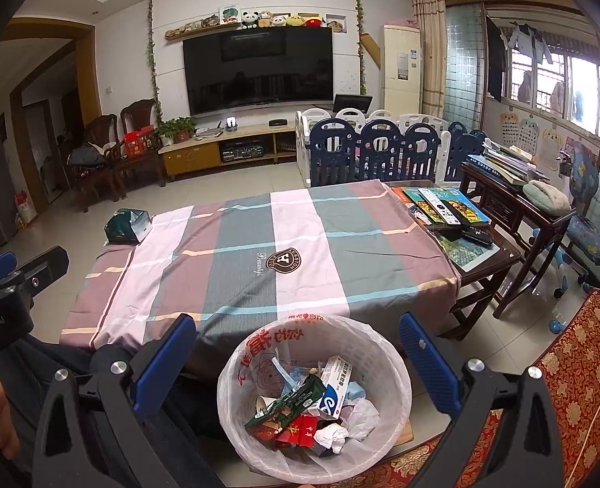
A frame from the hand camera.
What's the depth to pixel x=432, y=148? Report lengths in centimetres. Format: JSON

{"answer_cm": 173}

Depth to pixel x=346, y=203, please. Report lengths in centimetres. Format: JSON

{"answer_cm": 76}

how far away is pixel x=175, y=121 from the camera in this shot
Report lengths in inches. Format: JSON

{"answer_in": 84}

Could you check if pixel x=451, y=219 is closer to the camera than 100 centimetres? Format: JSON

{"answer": true}

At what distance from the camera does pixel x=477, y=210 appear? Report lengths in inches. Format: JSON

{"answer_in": 26}

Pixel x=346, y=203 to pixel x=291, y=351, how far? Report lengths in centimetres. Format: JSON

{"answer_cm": 50}

